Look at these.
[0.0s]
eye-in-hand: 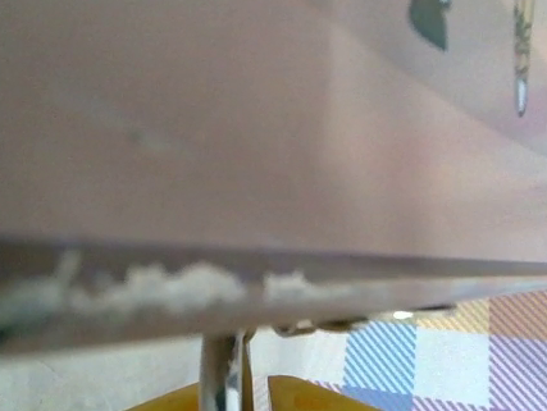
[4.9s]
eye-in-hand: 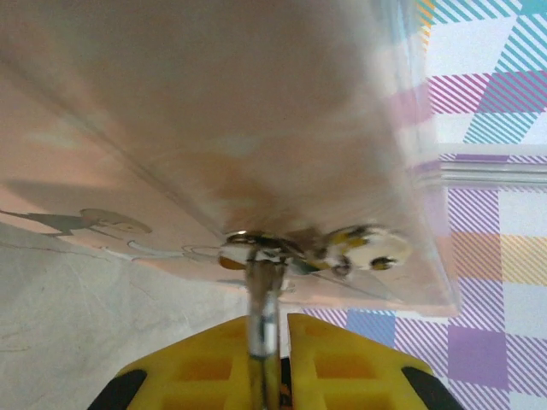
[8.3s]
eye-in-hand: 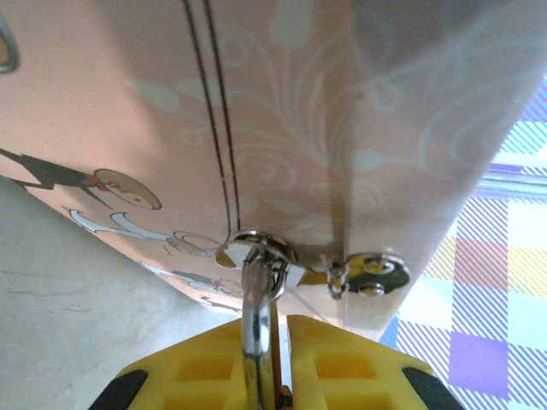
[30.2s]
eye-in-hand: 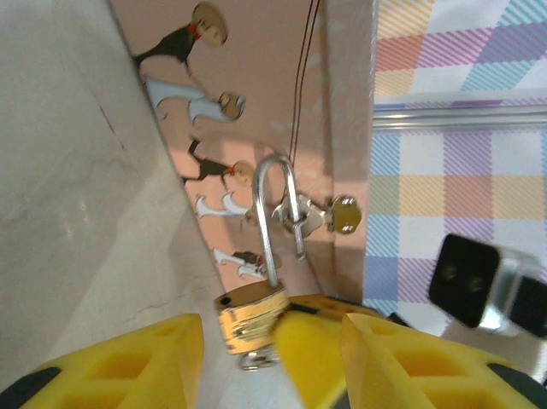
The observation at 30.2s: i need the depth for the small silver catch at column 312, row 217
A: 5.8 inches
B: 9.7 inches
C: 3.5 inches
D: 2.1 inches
A
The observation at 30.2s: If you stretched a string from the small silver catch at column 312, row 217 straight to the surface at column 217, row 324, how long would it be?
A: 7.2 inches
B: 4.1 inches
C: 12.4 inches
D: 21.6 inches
B
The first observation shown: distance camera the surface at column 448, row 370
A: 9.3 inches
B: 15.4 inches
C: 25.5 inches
C
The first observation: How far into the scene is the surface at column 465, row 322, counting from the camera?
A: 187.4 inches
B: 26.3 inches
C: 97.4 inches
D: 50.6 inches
B
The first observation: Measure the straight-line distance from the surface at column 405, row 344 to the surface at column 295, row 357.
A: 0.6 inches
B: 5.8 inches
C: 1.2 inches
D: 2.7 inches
B
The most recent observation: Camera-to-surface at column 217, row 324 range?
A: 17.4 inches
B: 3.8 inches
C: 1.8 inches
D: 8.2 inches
D
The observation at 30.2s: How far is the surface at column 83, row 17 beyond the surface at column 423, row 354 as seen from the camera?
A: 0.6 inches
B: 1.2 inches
B
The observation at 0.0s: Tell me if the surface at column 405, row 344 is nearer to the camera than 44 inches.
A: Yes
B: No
A
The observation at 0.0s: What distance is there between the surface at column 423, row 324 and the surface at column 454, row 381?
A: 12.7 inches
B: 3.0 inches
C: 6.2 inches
B
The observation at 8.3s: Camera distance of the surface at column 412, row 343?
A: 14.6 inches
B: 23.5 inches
B
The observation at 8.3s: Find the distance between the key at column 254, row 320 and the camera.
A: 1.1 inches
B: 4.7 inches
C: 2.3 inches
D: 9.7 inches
C
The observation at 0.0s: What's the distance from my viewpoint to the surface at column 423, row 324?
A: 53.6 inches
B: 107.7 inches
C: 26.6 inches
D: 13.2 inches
C
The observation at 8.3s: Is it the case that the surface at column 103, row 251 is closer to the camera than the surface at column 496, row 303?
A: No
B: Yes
B
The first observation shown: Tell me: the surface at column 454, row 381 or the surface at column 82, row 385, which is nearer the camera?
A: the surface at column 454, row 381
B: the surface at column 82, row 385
B
